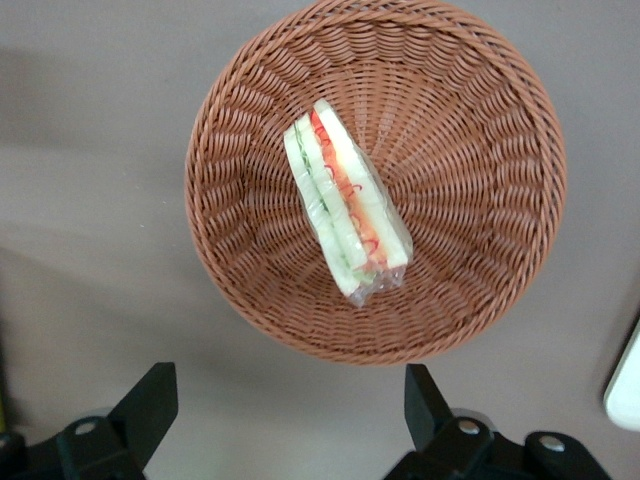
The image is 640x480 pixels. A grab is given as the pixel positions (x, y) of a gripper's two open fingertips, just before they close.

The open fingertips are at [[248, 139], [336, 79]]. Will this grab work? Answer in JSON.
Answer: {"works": false, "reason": "slips"}

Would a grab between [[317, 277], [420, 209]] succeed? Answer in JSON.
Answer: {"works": true}

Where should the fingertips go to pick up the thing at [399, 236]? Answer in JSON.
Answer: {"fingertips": [[321, 273], [407, 197]]}

